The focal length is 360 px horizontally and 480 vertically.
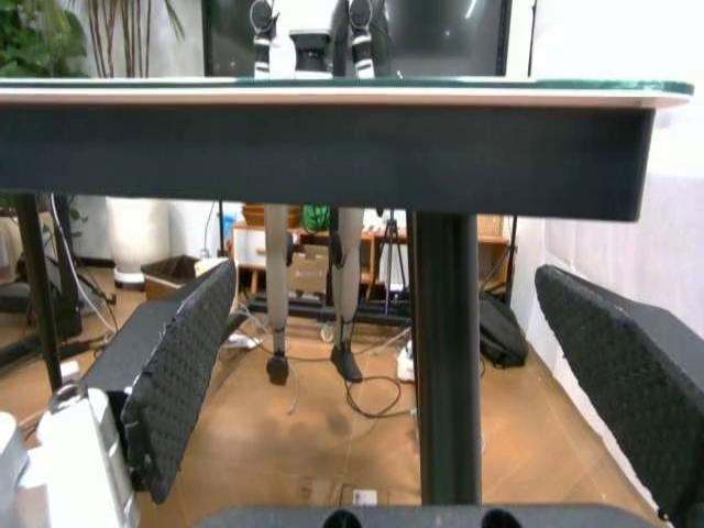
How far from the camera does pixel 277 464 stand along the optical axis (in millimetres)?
1186

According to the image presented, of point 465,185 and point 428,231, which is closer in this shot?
point 465,185

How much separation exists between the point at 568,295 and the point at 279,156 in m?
0.143

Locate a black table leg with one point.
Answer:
[447,353]

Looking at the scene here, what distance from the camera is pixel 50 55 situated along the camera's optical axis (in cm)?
231.7

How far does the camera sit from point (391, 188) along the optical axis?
186mm

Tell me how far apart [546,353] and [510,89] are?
1743 mm

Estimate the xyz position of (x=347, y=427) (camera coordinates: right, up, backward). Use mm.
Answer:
(-8, -466, -1363)

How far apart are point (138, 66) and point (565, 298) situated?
120.90 inches

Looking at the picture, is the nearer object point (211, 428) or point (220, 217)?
point (211, 428)

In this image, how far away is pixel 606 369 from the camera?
0.303 feet

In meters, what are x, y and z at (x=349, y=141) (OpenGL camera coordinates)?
(0.000, 0.047, -0.181)

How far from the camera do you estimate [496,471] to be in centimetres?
116.8

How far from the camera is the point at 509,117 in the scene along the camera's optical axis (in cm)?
16.8

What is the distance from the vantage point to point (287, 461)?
1201 mm

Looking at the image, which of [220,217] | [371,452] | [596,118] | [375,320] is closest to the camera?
[596,118]

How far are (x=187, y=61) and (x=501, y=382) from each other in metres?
2.560

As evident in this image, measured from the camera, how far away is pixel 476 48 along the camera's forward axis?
7.079 ft
